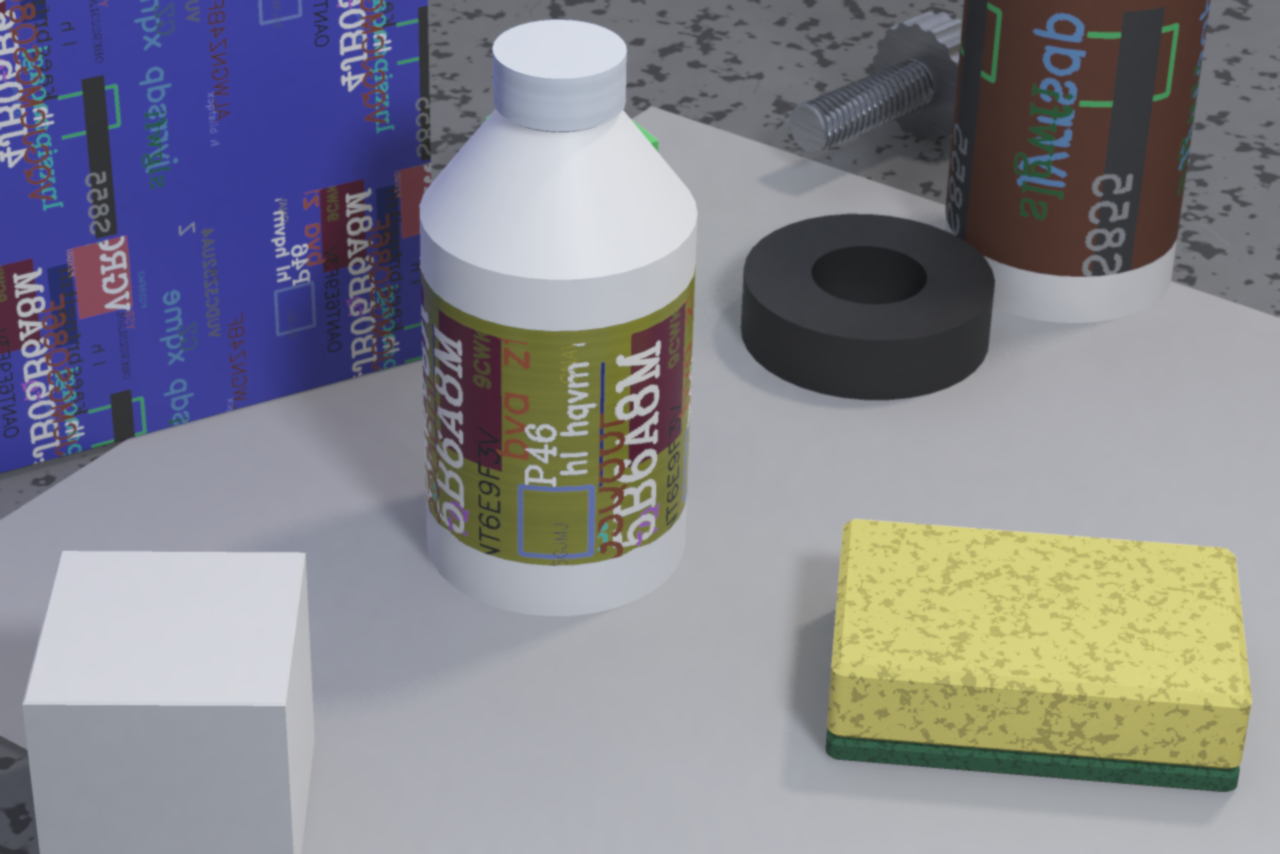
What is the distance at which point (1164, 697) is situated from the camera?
2.110 ft

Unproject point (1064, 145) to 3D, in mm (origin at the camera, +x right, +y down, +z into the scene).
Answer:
(115, -76, 796)

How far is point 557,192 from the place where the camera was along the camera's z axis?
0.655 m

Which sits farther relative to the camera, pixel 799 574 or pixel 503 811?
pixel 799 574

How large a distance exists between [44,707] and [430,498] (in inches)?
5.72

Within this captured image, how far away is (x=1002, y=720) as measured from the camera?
0.650m

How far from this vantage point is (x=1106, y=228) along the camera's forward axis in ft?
2.656

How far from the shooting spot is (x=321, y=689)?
0.680m

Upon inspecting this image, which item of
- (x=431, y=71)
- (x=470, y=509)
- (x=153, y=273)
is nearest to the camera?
(x=470, y=509)

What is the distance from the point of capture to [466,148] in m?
0.673

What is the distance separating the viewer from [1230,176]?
905mm

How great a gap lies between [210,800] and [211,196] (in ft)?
0.633

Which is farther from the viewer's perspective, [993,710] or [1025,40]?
[1025,40]

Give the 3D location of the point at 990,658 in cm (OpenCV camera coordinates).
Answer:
(7.8, 5.1, 65.1)

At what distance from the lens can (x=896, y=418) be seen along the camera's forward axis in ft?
2.566

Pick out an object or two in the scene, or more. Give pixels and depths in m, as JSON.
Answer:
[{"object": "block", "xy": [172, 704], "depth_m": 0.591}, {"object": "bolt", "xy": [893, 90], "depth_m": 0.891}]

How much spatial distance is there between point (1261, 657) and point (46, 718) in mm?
288

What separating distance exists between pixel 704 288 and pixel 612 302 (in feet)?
0.586
